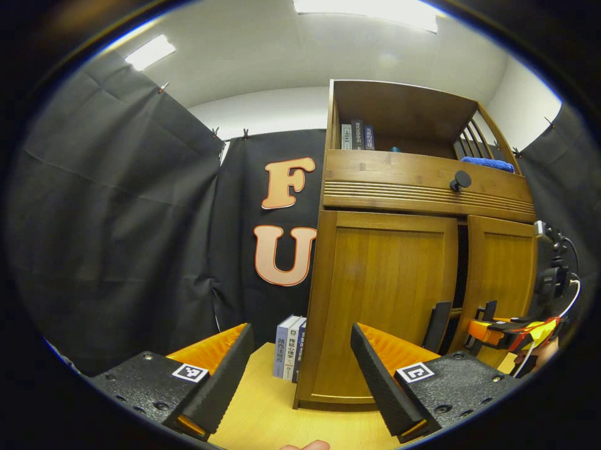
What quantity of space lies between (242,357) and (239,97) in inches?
88.49

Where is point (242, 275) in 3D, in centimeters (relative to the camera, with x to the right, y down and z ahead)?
(-29.1, 28.6, 94.8)

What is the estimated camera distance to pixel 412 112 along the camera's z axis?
0.57 meters

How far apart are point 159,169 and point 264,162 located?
1.795 feet

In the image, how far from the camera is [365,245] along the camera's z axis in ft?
1.14

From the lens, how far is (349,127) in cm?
60.9

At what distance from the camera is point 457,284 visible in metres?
0.29

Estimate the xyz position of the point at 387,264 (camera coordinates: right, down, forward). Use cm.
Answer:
(15.8, 8.0, 33.3)

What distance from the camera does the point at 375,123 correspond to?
0.68 meters

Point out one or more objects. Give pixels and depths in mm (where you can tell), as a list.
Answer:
- blue cloth [487,164]
- wooden shoe cabinet [387,300]: 320 mm
- round black knob [460,181]: 283 mm

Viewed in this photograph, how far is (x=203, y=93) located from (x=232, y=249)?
2.08m

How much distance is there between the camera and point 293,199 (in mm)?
936

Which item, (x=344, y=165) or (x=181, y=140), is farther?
(x=181, y=140)

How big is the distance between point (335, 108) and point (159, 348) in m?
1.26

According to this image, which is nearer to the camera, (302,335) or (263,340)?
(302,335)

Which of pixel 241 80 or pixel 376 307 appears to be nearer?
pixel 376 307

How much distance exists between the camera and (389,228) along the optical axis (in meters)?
0.34

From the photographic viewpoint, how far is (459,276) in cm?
29.3
